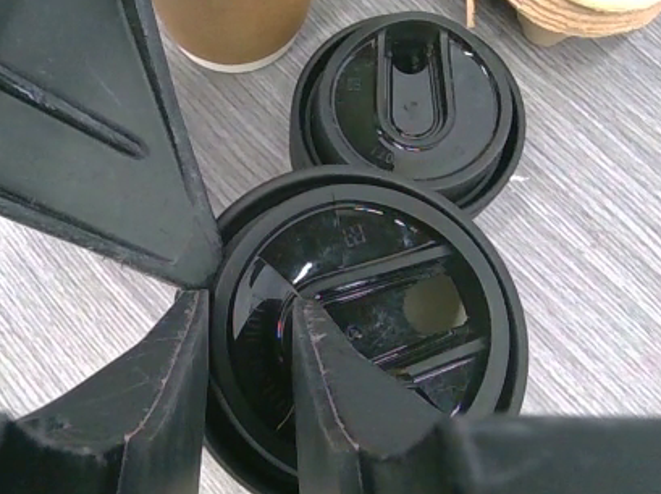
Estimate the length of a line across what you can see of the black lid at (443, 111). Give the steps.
True span ~ 8.5 cm
Endpoints: (303, 75), (522, 131)
Span in the image = sqrt((522 - 303)**2 + (131 - 75)**2) = 226 px
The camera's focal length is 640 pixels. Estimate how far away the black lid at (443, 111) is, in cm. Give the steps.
Distance = focal length * true span / span in the image = 640 * 8.5 / 226 = 24.1 cm
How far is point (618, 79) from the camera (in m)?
0.274
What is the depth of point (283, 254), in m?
0.152
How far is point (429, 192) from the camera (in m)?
0.162
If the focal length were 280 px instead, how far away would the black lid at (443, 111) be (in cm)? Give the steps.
Distance = focal length * true span / span in the image = 280 * 8.5 / 226 = 10.5 cm
